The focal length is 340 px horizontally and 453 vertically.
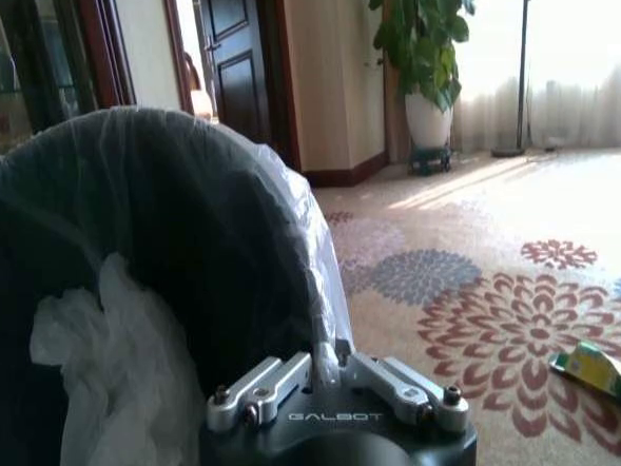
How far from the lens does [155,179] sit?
0.662 ft

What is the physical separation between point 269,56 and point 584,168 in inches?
81.71

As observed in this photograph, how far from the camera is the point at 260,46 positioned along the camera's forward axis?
98.25 inches

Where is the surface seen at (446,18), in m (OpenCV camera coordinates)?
(0.834, -0.989, 2.114)

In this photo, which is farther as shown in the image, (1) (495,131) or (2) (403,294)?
(1) (495,131)

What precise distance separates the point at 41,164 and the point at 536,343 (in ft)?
3.192

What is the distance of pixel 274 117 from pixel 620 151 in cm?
229.1

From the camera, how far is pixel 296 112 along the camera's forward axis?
8.487 ft

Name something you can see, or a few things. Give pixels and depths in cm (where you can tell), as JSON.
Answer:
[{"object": "green wrapper", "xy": [599, 368], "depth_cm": 68.0}, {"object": "thin plastic liner", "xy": [304, 219]}]

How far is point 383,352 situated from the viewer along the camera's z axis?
886mm

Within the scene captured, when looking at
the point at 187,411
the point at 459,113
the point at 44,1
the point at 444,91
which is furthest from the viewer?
the point at 459,113

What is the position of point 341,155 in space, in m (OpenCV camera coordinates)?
(0.218, -0.422, 2.501)

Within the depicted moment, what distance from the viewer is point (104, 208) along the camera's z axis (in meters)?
0.204

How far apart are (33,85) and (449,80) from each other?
217.8 cm

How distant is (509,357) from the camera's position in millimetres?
802

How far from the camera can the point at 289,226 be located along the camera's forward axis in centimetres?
18.1

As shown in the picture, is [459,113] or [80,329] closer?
[80,329]

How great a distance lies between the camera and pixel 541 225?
139.9cm
